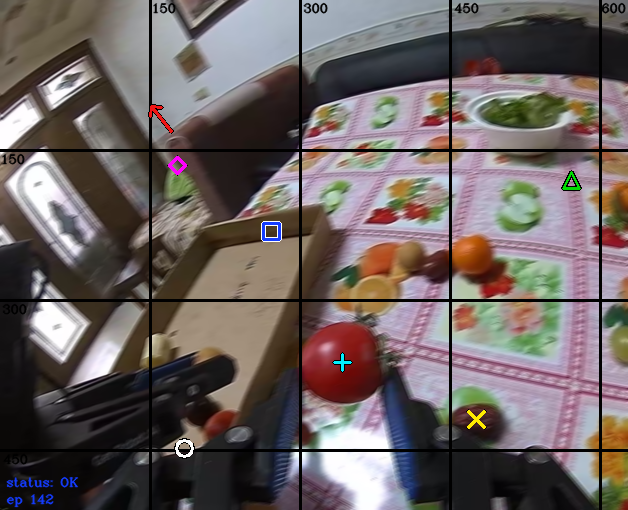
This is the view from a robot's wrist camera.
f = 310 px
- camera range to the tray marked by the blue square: 39 cm
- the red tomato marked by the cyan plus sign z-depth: 11 cm
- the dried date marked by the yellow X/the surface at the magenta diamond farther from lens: the surface at the magenta diamond
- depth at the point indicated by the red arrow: 265 cm
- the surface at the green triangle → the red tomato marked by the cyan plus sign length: 33 cm
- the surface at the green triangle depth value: 25 cm
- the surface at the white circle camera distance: 21 cm
